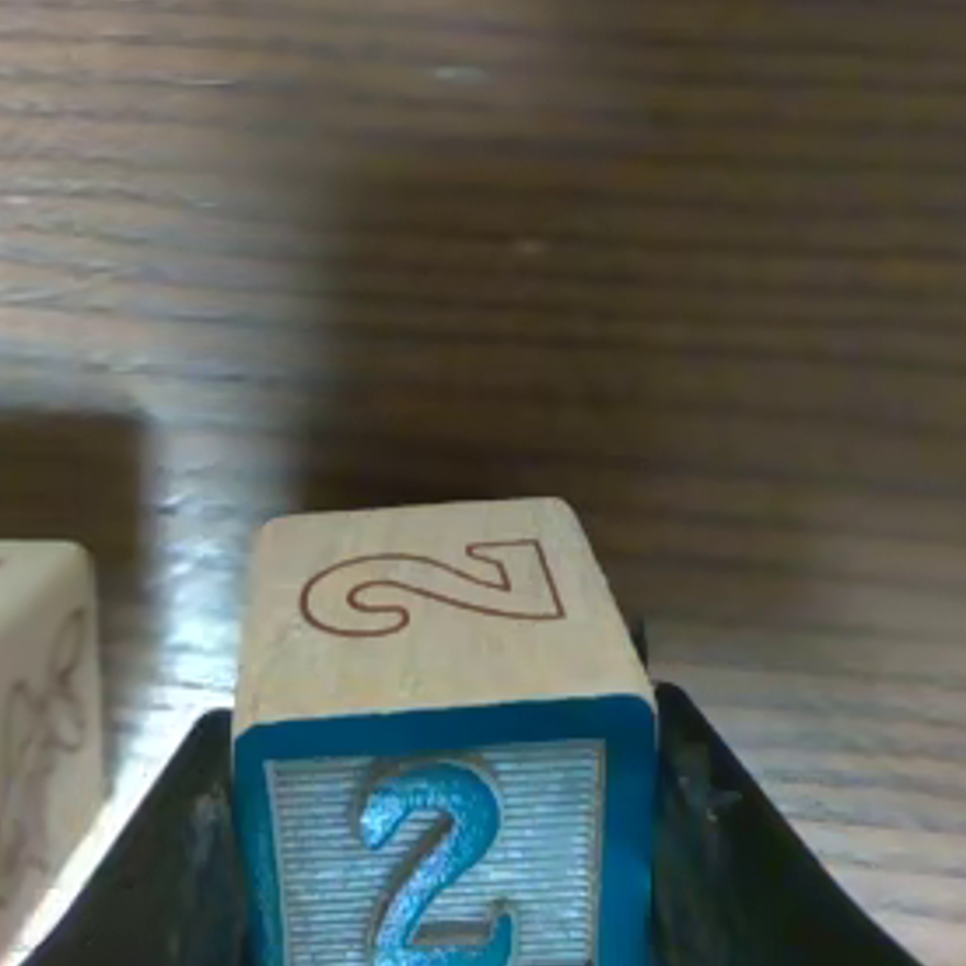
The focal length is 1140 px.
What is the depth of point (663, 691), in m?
0.097
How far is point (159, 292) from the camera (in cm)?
11.2
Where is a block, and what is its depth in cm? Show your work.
Position in the image: (446, 729)
Edge pixels: (236, 763), (652, 763)
Span in the image = 652 − 236 = 416 px
Real span ≈ 2.9 cm
Distance = focal length × real span ÷ span in the image = 1140 × 2.9 ÷ 416 = 7.9 cm
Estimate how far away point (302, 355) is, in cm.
11.2
